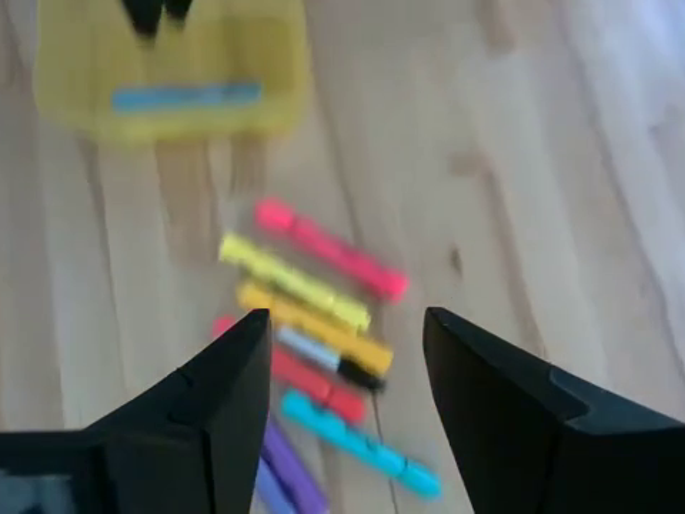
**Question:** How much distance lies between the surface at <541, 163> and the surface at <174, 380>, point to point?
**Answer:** About 0.369 meters apart.

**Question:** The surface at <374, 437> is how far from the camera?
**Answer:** The depth is 0.331 meters.

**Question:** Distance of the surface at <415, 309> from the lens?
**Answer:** It's roughly 0.350 meters from the lens.

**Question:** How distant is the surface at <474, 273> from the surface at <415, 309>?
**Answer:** Straight line: 0.053 meters.

